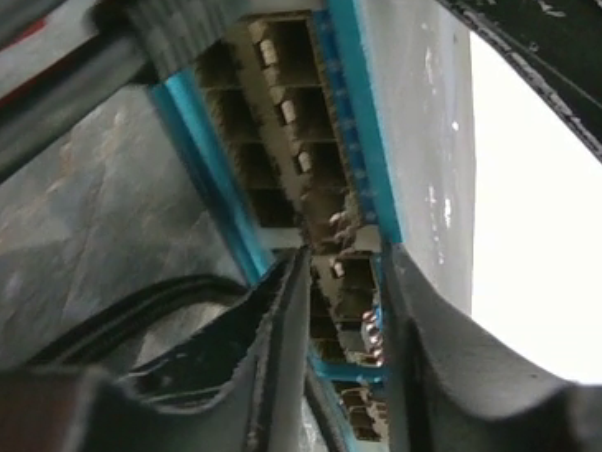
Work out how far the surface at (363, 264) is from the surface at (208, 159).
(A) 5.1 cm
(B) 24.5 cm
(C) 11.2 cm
A
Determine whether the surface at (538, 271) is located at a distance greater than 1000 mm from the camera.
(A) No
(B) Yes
A
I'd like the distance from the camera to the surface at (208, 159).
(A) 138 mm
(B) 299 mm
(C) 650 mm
A
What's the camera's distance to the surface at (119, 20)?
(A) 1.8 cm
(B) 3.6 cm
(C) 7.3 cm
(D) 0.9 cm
C
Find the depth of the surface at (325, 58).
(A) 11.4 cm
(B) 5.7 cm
A
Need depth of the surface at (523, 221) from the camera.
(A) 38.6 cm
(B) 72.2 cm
B
